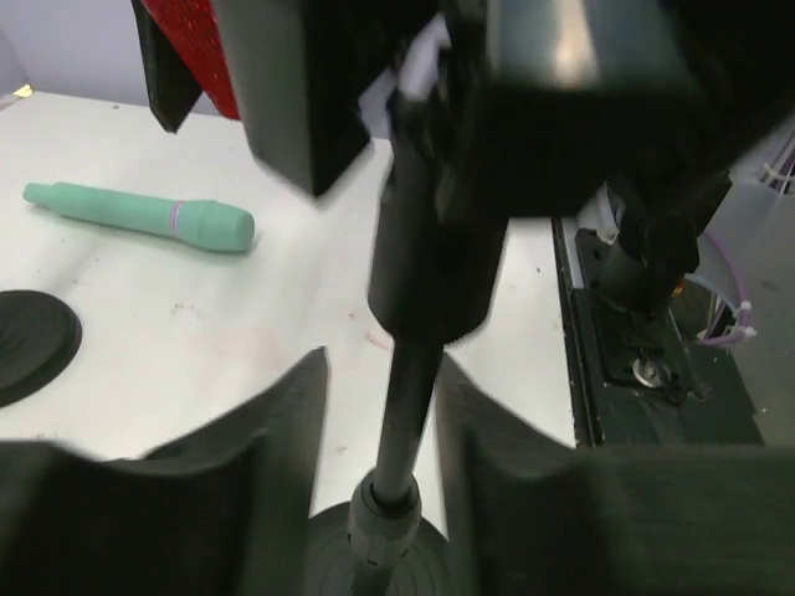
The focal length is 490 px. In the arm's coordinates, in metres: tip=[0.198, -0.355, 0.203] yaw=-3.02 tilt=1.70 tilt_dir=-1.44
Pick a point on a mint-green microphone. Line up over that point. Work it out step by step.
Mint-green microphone: at (205, 224)
Going straight down, the gripper lands at: (372, 576)
Gap right in the picture: about -0.160 m
Gap up in the picture: about 0.268 m
Picture right, in the arm's axes = (cos(yaw), sin(yaw)) = (cos(-3.02), sin(-3.02)) = (-0.993, -0.121)
Picture up, in the arm's axes = (-sin(yaw), cos(yaw)) = (0.121, -0.993)
Move = gap right * picture right + gap up * picture up = -0.160 * (-0.993, -0.121) + 0.268 * (0.121, -0.993) = (0.191, -0.247) m
Goal = tip + move = (0.198, -0.355) + (0.191, -0.247) = (0.389, -0.602) m
Length of the move = sqrt(0.191^2 + (-0.247)^2) = 0.312 m
Lined up before moving (within 0.02 m)? 0.312 >= 0.02, so no
